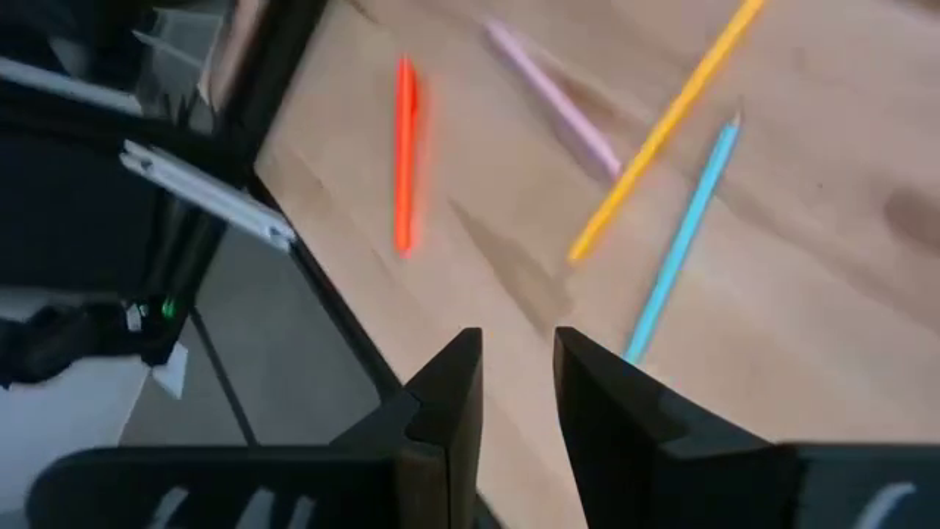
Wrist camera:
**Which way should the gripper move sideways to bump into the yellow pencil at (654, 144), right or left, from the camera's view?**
right

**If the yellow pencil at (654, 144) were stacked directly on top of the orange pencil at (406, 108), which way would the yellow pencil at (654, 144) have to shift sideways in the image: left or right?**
left

